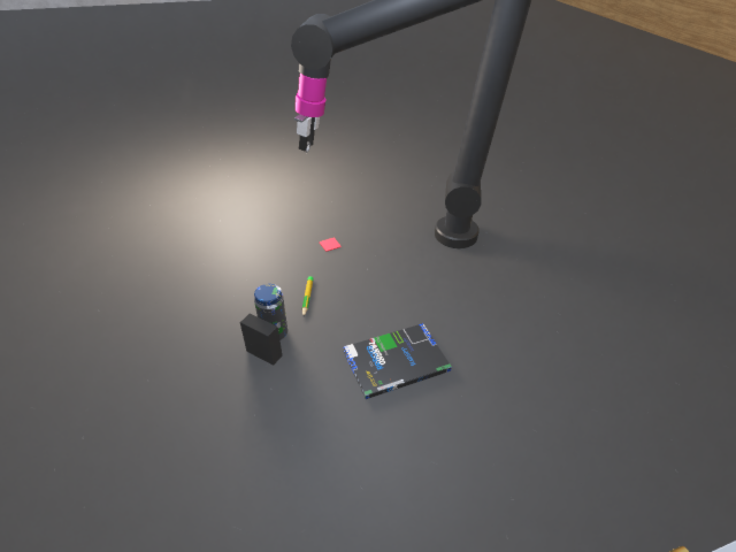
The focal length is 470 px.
closer to camera (the book at (396,360) vs the spot at (629,303))	The book at (396,360)
larger camera distance the spot at (259,271) or the jar at (271,307)	The spot at (259,271)
the box at (261,338) z distance from camera	94 cm
the spot at (426,349) depth estimate	101 cm
the spot at (488,52) z distance from camera	100 cm
the spot at (259,271) → the box at (261,338) length	31 cm
depth reading for the spot at (317,89)	111 cm
